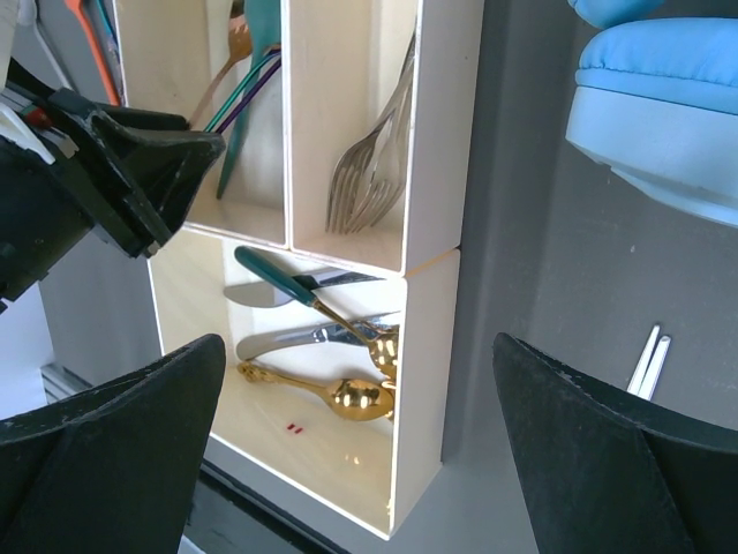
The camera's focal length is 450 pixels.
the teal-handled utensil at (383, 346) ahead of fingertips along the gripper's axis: 3 in
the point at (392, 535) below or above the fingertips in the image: Below
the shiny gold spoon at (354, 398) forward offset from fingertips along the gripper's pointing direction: 3 in
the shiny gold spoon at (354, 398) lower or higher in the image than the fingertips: Lower
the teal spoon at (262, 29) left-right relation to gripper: Left
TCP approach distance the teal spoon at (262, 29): 9 in
